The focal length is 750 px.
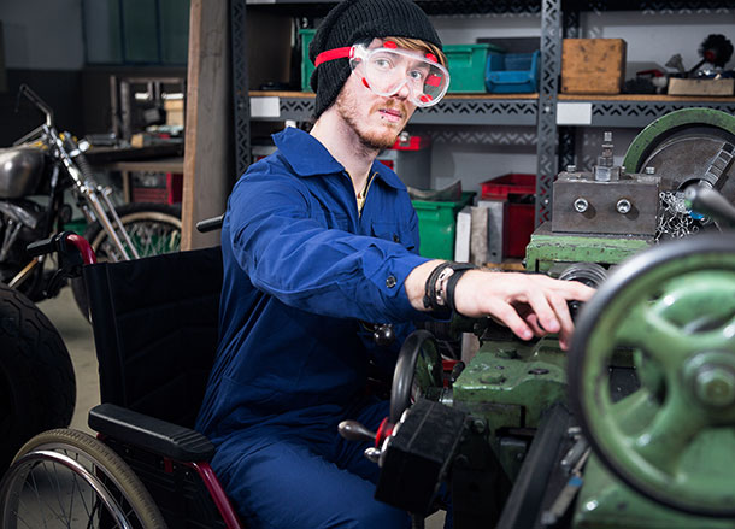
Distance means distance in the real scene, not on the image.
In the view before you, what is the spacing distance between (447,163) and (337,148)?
2245 millimetres

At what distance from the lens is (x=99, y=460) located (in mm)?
1228

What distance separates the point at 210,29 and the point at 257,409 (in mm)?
2244

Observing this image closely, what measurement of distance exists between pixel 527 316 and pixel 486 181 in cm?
261

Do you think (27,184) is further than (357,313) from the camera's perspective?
Yes

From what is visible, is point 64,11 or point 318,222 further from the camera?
point 64,11

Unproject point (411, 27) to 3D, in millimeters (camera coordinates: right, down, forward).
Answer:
(83, -449, 1424)

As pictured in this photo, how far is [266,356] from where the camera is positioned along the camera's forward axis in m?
1.38

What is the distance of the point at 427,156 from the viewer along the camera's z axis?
3635mm

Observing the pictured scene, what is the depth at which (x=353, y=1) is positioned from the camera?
1461 millimetres

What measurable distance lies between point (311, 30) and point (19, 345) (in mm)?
1743

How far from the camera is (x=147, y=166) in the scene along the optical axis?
4.31 meters

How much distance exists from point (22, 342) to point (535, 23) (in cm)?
253

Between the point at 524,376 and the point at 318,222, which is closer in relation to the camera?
the point at 524,376

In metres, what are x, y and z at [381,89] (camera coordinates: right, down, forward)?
(0.03, -0.33, 1.41)

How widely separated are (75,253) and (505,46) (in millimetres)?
2467

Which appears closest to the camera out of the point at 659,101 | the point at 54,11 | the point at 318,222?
the point at 318,222

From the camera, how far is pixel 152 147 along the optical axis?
4.76 meters

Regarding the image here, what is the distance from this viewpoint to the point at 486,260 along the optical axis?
3115 mm

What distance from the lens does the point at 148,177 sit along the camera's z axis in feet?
15.0

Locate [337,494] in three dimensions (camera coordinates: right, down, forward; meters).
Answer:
(-0.05, 0.37, 1.21)

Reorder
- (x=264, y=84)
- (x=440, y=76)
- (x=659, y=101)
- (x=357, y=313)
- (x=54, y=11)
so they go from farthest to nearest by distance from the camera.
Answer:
(x=54, y=11) → (x=264, y=84) → (x=659, y=101) → (x=440, y=76) → (x=357, y=313)

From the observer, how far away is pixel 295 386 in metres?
1.40
